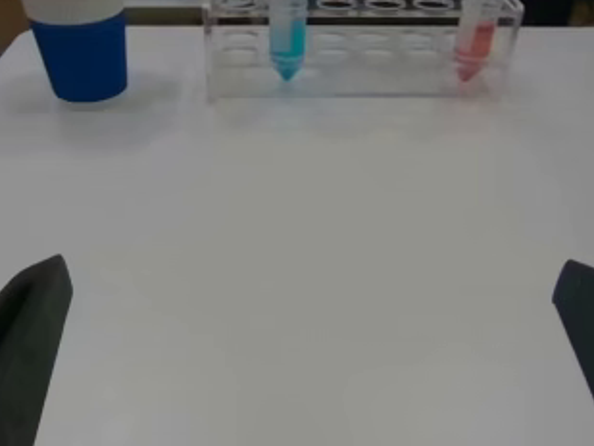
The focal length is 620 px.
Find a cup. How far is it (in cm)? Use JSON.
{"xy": [89, 14], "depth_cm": 43.0}
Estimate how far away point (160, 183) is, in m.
0.40
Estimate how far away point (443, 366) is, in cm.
29.1
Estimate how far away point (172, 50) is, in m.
0.57
